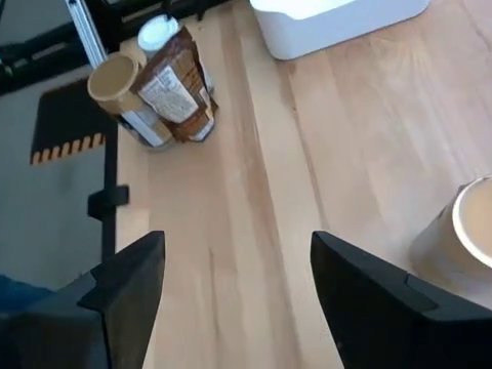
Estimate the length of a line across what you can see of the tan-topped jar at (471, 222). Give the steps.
Actual size ≈ 5.7 cm
Edges: (471, 183), (471, 280)
Size in the image = 280 − 183 = 97 px
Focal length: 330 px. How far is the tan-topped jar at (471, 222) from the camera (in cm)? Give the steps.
Distance from the camera = focal length × actual size / size in the image = 330 × 5.7 / 97 = 19.4 cm
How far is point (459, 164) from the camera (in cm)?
29.2
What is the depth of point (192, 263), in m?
0.342
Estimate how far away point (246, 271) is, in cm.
32.1
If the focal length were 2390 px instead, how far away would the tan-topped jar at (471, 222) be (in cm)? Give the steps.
Distance from the camera = focal length × actual size / size in the image = 2390 × 5.7 / 97 = 140.4 cm
